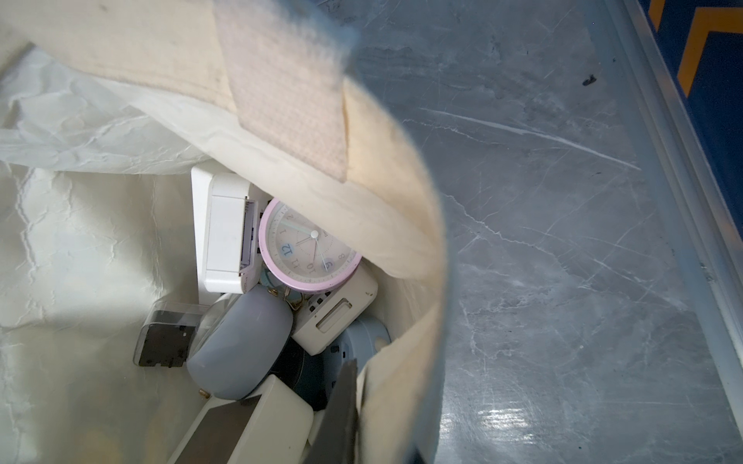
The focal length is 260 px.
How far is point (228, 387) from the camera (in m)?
0.207
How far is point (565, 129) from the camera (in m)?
0.282
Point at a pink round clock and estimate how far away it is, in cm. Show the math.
Location: (308, 258)
Endpoints: (259, 226), (342, 282)
Apparent size = sqrt((342 - 259)**2 + (282 - 226)**2) = 100 px
True size ~ 7.6 cm
Depth = focal length * true size / apparent size = 260 * 7.6 / 100 = 19.8 cm
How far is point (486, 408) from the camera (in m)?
0.273
